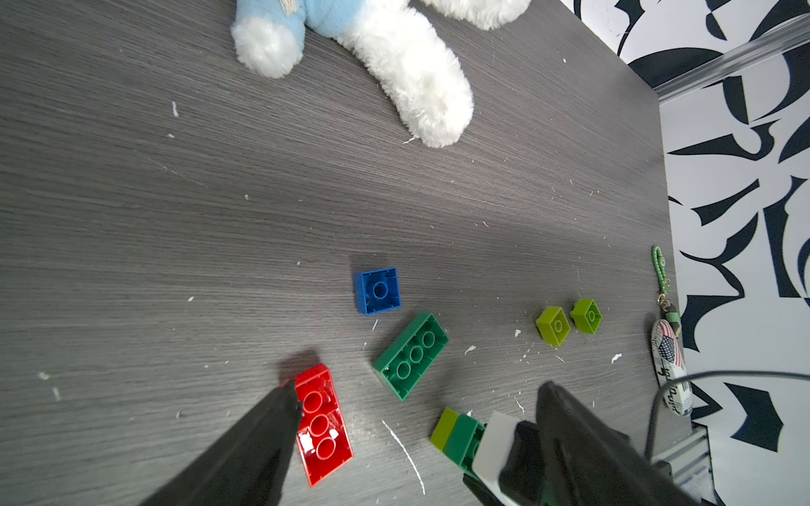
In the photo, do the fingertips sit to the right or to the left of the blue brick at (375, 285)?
Right
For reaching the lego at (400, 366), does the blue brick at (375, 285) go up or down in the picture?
Down
